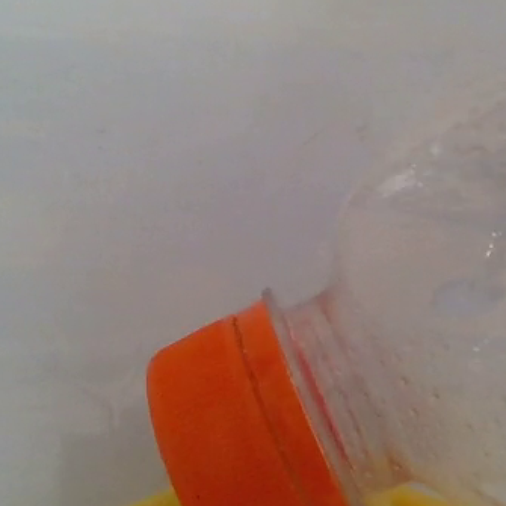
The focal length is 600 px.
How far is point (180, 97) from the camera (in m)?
0.118
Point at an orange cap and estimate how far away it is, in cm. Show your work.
Location: (249, 434)
Endpoints: (167, 469), (304, 413)
Apparent span = sqrt((304 - 167)^2 + (469 - 413)^2) = 148 px
True span: about 1.6 cm
Depth = focal length * true span / apparent span = 600 * 1.6 / 148 = 6.5 cm
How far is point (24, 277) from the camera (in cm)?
10.3
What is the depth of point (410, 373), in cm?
10.4
